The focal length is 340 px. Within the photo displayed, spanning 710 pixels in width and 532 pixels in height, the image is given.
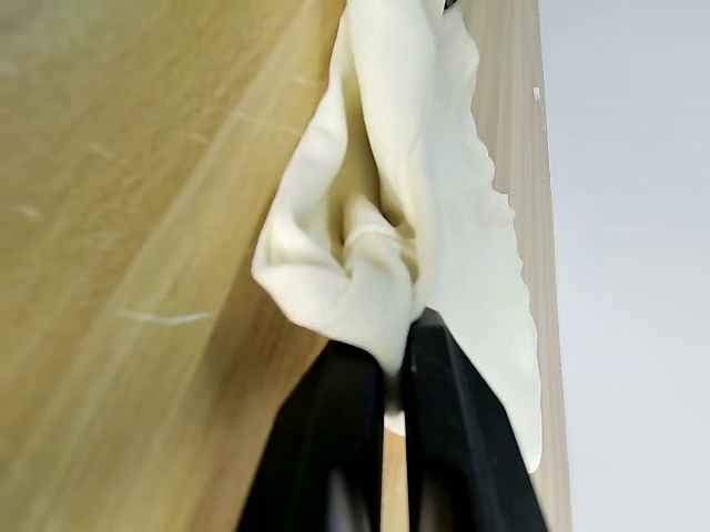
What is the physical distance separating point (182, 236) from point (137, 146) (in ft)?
0.078

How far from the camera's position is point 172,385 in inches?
3.30

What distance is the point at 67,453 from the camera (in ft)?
0.230

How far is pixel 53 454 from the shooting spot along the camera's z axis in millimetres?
68

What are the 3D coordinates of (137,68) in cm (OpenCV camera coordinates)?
(-5.6, -5.4, 8.4)

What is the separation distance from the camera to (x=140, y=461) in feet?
0.262

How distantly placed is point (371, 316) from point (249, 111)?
74 mm

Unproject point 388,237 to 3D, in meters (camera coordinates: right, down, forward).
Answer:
(0.007, -0.012, 0.085)

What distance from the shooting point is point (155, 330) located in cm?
8.3

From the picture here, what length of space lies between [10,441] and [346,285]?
72 mm

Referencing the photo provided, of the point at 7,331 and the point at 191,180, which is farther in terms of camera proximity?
the point at 191,180

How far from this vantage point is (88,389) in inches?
2.89

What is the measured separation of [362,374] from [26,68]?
0.304 feet

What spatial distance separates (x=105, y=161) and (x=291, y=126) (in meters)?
0.049

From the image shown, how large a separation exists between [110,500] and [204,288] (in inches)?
2.03

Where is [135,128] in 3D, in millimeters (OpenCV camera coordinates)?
(-55, -39, 83)

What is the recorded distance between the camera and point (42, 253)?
69 millimetres

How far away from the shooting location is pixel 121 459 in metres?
0.077

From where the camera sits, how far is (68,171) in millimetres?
73
